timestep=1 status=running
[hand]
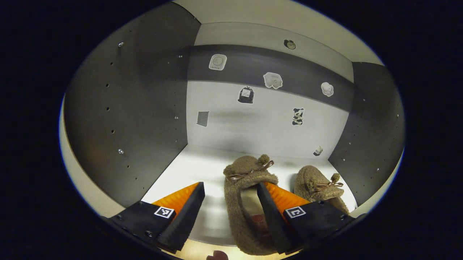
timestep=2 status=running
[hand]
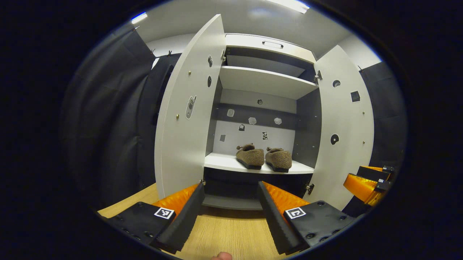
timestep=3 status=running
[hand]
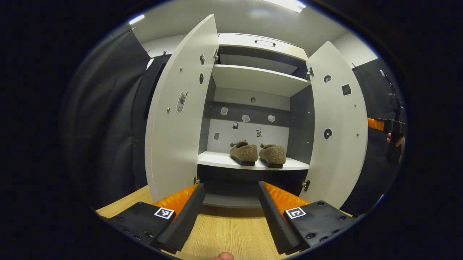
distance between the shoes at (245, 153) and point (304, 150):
358mm.
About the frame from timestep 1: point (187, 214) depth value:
72mm.
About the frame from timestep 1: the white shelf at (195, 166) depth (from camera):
239mm.
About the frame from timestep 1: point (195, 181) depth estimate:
195mm.
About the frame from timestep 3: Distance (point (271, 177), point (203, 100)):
771mm.
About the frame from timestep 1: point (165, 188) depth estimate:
163mm.
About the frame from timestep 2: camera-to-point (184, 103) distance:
237mm.
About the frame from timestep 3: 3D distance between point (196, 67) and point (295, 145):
705mm.
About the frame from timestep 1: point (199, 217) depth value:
126mm.
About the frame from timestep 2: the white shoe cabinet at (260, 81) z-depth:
600mm.
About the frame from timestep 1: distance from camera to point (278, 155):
329mm.
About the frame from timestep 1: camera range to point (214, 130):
305mm.
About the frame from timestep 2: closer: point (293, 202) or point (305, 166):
Point (293, 202).
